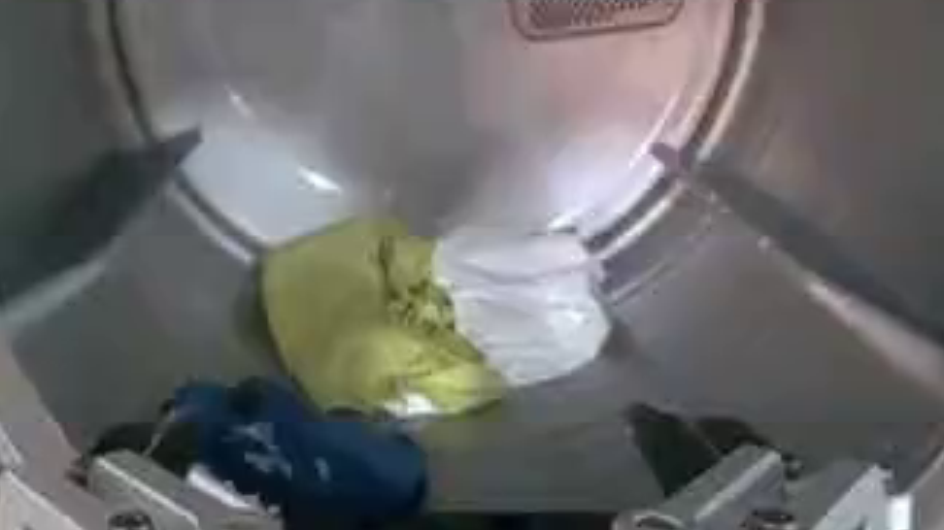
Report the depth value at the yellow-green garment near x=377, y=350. Approximately 78 mm
